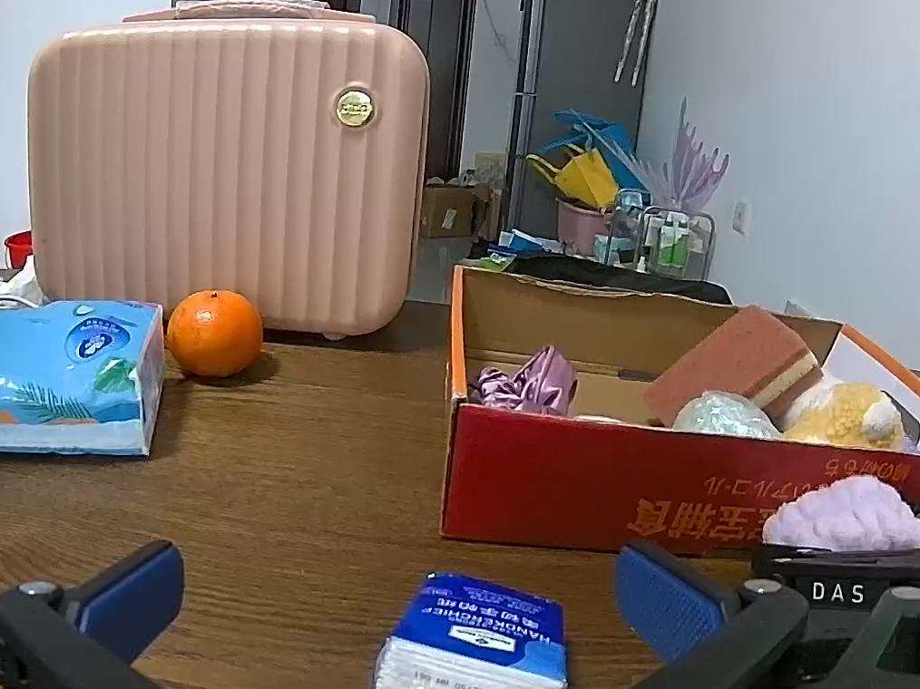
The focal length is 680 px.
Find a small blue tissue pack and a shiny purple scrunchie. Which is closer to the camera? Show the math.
Small blue tissue pack: at (478, 652), depth ≈ 18.1 cm
Shiny purple scrunchie: at (543, 385), depth ≈ 34.8 cm
Comparison: 18.1 < 34.8
Closer: small blue tissue pack
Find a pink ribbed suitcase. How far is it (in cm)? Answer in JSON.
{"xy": [231, 144], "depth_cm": 43.8}
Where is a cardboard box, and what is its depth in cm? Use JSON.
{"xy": [523, 476], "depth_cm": 28.7}
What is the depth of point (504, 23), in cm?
411.9
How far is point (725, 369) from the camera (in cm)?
37.5
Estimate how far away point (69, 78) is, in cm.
41.5
